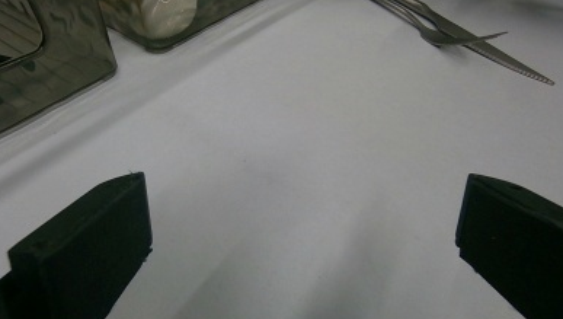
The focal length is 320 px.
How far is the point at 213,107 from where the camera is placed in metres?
0.183

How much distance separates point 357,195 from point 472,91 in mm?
140

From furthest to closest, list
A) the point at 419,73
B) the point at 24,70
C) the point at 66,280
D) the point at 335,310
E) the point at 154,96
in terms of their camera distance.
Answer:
the point at 419,73 > the point at 154,96 > the point at 24,70 > the point at 335,310 > the point at 66,280

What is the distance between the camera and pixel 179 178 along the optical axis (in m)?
0.149

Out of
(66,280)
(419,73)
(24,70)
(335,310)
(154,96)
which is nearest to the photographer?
(66,280)

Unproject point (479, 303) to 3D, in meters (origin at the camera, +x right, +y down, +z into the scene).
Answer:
(0.081, 0.059, 0.130)

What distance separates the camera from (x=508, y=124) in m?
0.210

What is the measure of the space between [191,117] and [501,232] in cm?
14.9

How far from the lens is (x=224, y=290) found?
4.70 inches

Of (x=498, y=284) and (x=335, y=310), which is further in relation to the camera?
(x=335, y=310)

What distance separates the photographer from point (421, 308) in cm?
12.5

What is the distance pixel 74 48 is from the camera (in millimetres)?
161

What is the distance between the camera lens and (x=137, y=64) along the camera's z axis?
19.8 centimetres

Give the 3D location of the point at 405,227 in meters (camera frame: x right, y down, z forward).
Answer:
(0.058, 0.032, 0.148)

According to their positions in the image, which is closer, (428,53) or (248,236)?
(248,236)

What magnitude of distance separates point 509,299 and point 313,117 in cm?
13.4

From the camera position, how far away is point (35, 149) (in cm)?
14.8

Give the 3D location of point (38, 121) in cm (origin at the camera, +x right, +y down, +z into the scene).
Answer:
(-12.5, -1.9, 15.9)

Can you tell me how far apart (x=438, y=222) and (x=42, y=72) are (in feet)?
0.678

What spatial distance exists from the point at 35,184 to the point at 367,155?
0.161m

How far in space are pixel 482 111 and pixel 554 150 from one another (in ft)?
0.154

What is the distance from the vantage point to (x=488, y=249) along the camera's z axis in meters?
0.077

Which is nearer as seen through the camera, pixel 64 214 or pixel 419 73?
pixel 64 214
